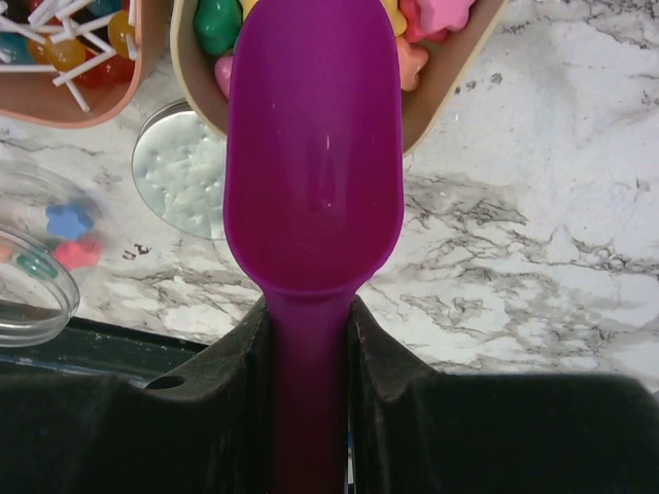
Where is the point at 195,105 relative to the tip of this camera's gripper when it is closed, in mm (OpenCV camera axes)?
(-47, -75, 4)

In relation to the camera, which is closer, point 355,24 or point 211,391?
point 211,391

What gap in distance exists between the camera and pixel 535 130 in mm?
212

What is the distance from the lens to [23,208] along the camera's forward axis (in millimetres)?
237

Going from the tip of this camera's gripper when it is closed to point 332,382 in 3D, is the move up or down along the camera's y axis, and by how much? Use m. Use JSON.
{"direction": "down", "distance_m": 0.019}

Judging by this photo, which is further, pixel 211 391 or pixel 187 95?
pixel 187 95

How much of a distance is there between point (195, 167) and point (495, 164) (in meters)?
0.16

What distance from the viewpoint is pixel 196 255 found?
0.27 meters

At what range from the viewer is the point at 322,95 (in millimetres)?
142

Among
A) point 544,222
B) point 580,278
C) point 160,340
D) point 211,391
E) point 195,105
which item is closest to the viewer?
point 211,391

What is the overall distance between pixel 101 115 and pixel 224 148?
60mm

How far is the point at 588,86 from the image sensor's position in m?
0.20

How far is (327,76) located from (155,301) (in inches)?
8.93

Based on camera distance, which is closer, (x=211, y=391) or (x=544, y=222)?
(x=211, y=391)

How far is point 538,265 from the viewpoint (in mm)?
283

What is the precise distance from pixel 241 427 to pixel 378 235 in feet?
0.24

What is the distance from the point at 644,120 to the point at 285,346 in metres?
0.22

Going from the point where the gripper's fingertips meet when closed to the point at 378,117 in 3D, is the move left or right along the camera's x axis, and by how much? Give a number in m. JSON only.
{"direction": "right", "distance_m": 0.021}

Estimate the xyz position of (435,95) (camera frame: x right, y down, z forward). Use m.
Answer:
(0.041, -0.062, 0.162)

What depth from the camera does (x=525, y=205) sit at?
0.808 feet

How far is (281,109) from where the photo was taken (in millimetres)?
141

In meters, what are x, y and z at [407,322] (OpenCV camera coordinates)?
(0.060, 0.059, 0.326)

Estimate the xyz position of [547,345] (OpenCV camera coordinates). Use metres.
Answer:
(0.190, 0.085, 0.355)

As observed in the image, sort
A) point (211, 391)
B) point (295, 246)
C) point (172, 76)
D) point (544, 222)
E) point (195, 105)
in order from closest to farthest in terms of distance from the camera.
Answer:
point (211, 391), point (295, 246), point (195, 105), point (172, 76), point (544, 222)

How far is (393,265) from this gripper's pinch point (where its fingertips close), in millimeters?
139

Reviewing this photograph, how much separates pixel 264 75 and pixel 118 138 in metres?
0.11

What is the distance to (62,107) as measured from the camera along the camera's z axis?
16.0cm
